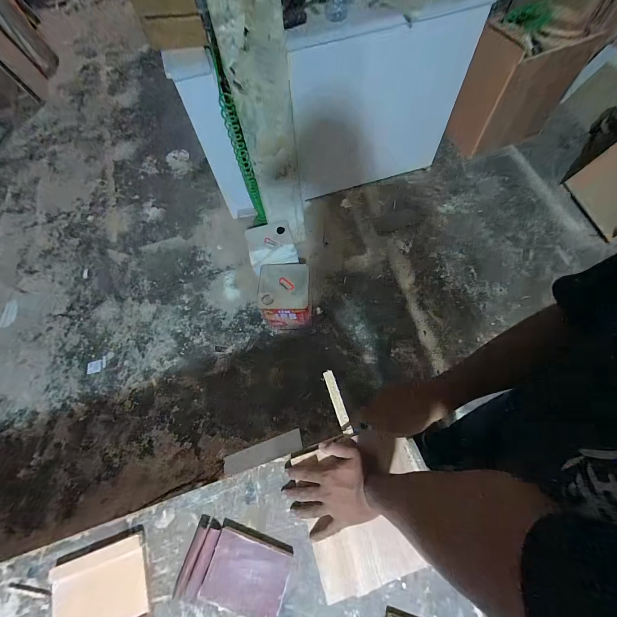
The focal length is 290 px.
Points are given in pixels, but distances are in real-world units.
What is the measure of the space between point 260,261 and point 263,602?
116.0 cm

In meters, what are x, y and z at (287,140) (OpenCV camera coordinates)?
(-0.091, -0.749, 1.293)

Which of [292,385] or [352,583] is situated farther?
[292,385]

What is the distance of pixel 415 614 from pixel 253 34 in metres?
1.339

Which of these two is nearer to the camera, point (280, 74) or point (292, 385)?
point (280, 74)

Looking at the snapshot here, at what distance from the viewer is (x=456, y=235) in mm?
1677

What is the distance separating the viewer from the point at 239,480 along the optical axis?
0.530m

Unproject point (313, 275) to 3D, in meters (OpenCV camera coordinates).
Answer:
(0.026, -0.183, 1.578)

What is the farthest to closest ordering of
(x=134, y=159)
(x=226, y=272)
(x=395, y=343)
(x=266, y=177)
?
(x=134, y=159)
(x=226, y=272)
(x=395, y=343)
(x=266, y=177)

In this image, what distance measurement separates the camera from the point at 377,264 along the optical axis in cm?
160.3

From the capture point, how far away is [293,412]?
1362 mm

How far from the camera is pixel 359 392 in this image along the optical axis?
135.0 centimetres

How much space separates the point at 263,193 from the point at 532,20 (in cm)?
169.0

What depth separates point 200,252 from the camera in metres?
1.718

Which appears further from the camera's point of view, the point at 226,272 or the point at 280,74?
the point at 226,272

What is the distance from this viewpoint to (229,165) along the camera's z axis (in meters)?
1.597

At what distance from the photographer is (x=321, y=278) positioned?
1590mm

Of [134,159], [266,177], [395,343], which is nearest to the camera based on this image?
[266,177]

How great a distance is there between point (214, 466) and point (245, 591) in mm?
896

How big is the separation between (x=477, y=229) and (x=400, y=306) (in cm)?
70.0

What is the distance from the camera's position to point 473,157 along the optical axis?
1.926 meters

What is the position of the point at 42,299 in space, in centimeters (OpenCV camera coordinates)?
(-154.7, -5.0, 167.8)

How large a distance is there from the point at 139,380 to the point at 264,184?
113.9 centimetres
